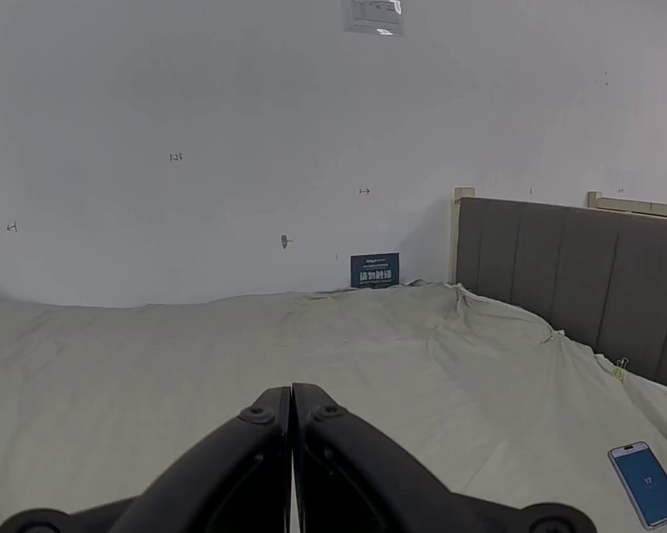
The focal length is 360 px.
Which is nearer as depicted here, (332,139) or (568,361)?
(568,361)

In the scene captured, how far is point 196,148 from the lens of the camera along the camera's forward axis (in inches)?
40.09

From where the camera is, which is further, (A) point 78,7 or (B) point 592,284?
(A) point 78,7

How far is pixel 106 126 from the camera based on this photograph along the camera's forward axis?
93.0 centimetres

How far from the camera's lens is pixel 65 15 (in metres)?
0.787

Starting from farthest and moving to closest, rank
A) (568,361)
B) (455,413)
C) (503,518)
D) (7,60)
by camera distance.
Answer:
(7,60), (568,361), (455,413), (503,518)

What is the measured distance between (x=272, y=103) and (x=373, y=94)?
0.341 meters

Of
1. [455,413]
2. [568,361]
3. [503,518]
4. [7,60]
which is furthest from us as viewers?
[7,60]

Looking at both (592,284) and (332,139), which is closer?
(592,284)

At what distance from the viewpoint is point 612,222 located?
1.875ft

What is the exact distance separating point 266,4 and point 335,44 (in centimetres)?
26.9

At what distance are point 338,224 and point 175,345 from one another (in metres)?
0.645

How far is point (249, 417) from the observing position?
0.085 metres

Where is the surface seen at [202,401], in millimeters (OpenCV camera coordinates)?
(-215, 232, 559)

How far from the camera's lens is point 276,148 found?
1.076 metres

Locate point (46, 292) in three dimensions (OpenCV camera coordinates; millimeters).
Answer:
(-988, 114, 990)

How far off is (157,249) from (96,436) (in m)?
0.735

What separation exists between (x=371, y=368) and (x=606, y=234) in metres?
0.535

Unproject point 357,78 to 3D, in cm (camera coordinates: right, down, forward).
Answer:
(9.1, -61.4, 108.3)

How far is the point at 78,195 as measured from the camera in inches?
37.60

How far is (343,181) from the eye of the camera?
114.9 cm

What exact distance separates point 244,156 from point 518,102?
1090mm

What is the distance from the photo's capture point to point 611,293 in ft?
1.881
